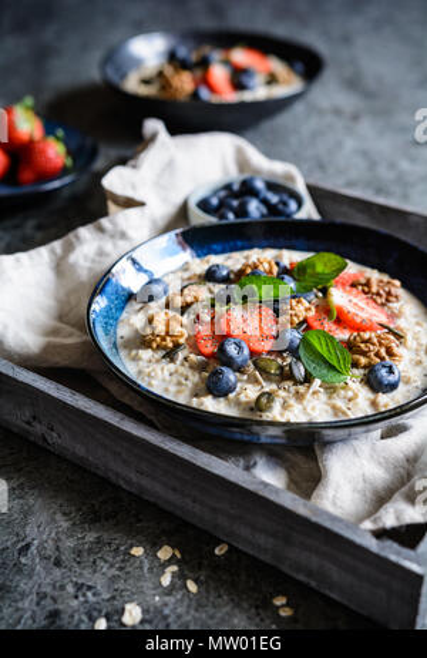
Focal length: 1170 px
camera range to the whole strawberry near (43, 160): 80 cm.
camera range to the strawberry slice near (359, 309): 63 cm.
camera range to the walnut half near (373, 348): 61 cm.
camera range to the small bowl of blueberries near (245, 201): 72 cm.
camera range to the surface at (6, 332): 63 cm.
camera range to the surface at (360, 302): 64 cm.
